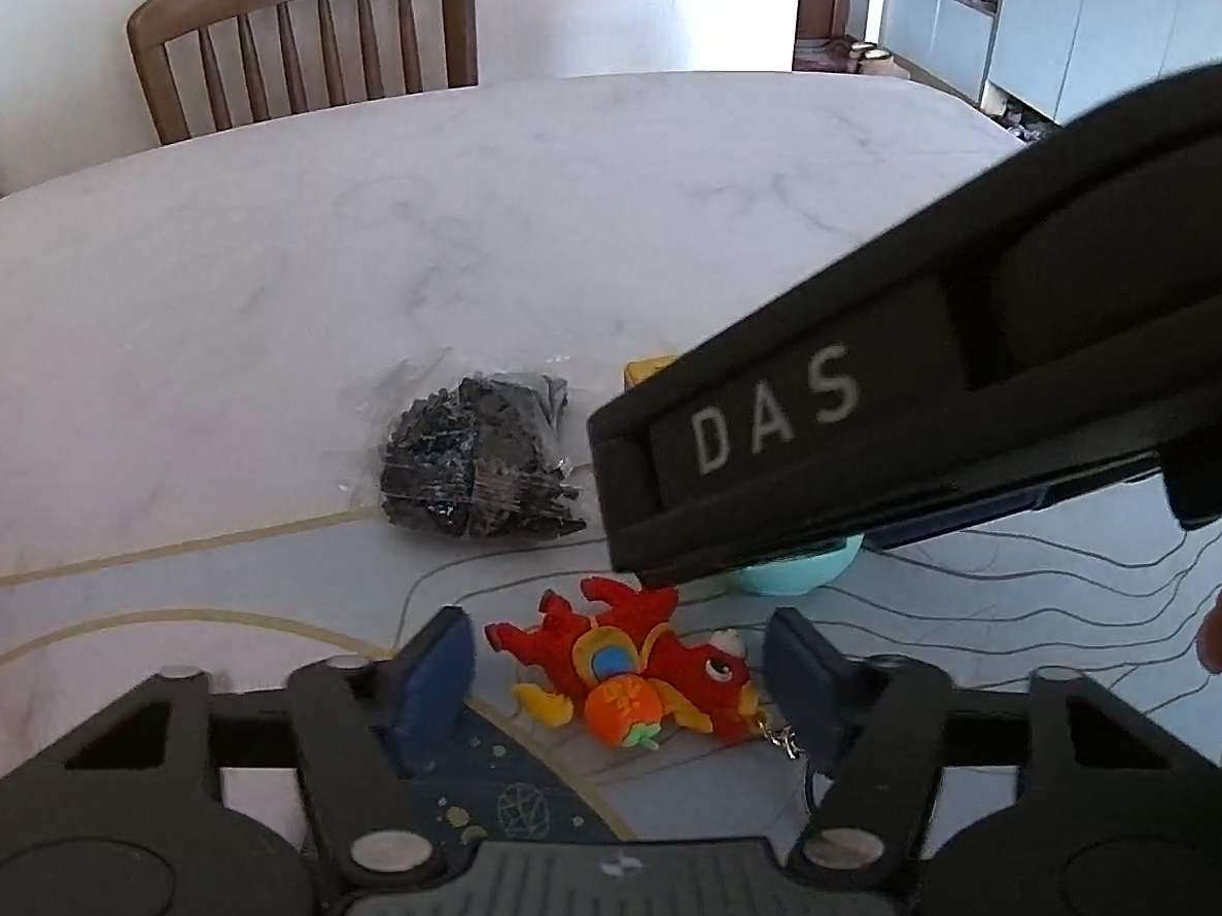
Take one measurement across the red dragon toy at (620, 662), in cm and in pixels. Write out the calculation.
Actual span ≈ 4.6 cm
Opposite edges: (520, 662), (744, 662)
Apparent span = 744 - 520 = 224 px
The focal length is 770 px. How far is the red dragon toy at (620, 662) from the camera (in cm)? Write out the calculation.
Distance = focal length · actual span / apparent span = 770 · 4.6 / 224 = 15.8 cm
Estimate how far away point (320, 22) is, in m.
0.85
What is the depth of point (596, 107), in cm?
37.3
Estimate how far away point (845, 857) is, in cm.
5.9
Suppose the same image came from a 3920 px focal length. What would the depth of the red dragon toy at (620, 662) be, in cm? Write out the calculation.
Distance = focal length · actual span / apparent span = 3920 · 4.6 / 224 = 80.5 cm
